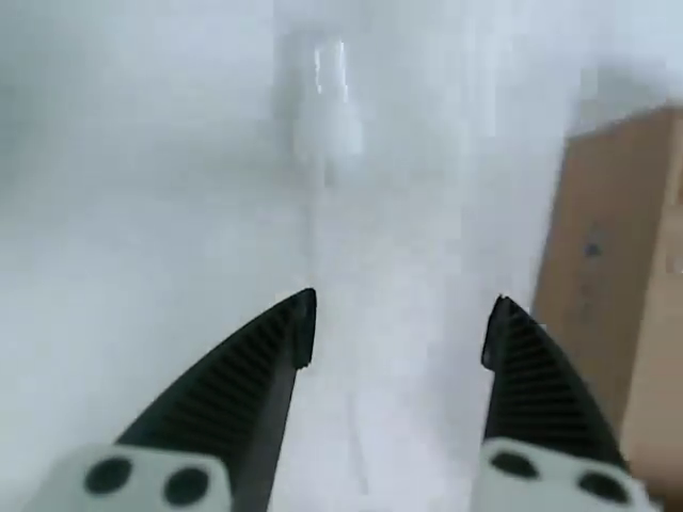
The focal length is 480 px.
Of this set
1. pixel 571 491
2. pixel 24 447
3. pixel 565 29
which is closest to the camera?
pixel 571 491

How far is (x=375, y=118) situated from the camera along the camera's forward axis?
18.5cm

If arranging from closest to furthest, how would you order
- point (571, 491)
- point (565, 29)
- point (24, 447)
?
point (571, 491), point (24, 447), point (565, 29)

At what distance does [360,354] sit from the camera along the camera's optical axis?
0.178 m

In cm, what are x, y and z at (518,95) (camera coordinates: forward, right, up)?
(20.2, 7.0, 6.7)

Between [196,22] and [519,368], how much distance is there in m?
0.155

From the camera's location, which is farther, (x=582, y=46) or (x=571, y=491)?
(x=582, y=46)

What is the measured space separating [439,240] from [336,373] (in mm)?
65

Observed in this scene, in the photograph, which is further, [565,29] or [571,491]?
[565,29]

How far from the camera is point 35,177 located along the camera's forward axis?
0.156 m

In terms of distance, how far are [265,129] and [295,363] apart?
0.301 ft

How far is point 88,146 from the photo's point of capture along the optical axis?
16.0cm

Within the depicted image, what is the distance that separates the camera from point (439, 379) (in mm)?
186

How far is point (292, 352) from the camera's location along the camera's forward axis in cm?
12.1

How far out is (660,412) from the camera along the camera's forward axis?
8.31 inches

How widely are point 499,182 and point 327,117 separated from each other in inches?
2.96

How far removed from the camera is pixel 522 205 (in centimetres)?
20.0

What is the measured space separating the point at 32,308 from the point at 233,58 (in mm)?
108

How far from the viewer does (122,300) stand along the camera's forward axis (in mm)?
159

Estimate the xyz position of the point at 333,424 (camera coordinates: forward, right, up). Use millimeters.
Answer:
(175, -7, -61)

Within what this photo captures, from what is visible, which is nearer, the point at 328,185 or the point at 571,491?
the point at 571,491

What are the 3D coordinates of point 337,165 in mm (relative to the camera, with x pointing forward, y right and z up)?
(180, -5, 34)

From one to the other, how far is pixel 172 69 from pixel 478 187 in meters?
0.123
